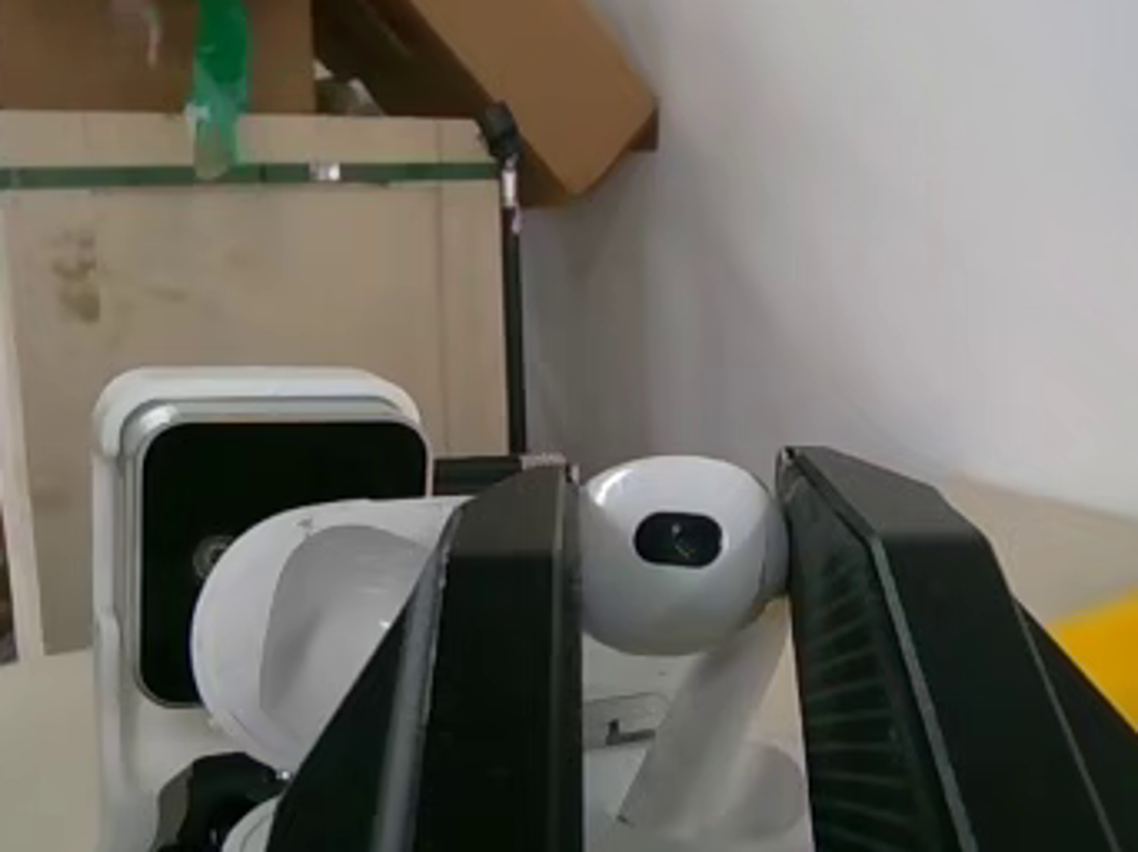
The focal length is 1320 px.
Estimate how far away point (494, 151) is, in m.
1.066
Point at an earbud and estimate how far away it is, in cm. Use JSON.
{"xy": [680, 534], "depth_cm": 9.7}
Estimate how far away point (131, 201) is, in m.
0.939
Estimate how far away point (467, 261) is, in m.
1.078
